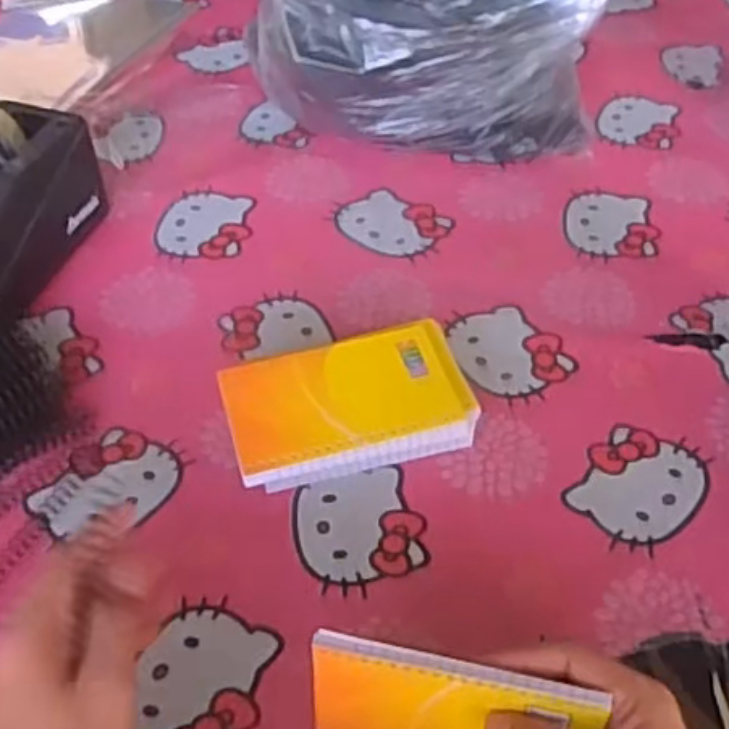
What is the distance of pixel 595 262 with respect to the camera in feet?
2.354

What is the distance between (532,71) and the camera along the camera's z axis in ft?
2.509

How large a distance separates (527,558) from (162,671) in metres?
0.206

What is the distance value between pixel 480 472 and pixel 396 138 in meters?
0.326

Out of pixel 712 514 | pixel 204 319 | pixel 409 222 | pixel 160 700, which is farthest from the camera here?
pixel 409 222

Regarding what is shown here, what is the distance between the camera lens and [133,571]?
424mm

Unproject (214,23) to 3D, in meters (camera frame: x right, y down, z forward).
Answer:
(-0.156, -0.356, 0.982)

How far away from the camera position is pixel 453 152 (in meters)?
0.805

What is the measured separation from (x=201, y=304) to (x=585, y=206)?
0.317 m

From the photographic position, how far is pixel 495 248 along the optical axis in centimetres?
73.0

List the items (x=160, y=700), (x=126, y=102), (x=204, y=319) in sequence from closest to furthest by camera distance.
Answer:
(x=160, y=700)
(x=204, y=319)
(x=126, y=102)

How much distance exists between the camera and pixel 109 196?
782 millimetres

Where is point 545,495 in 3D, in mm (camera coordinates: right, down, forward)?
(109, 78, 574)

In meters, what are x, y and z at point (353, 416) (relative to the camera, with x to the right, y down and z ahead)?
(-0.006, 0.029, 0.557)

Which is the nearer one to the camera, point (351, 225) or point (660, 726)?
point (660, 726)

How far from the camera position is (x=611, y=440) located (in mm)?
601

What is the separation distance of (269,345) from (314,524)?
0.150 metres

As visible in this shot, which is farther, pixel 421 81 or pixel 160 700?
pixel 421 81

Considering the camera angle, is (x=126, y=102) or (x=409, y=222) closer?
(x=409, y=222)

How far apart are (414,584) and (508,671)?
0.126 meters

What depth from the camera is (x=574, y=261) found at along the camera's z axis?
0.718 meters

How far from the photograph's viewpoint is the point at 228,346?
0.665 m

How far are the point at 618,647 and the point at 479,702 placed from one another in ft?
0.378
